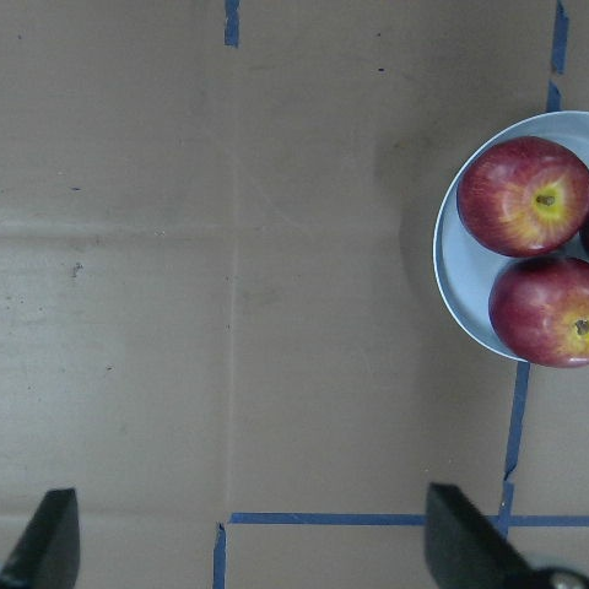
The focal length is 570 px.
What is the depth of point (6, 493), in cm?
46.7
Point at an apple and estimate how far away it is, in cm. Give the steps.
Location: (527, 189)
Edges: (482, 153), (569, 240)
Size in pixels = sqrt((569 - 482)^2 + (240 - 153)^2) = 123 px
True size ≈ 7.8 cm
Distance = focal length * true size / size in pixels = 570 * 7.8 / 123 = 36.1 cm
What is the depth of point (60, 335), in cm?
44.3
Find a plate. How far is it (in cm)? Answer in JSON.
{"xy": [466, 266], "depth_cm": 42.6}
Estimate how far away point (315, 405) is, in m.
0.452
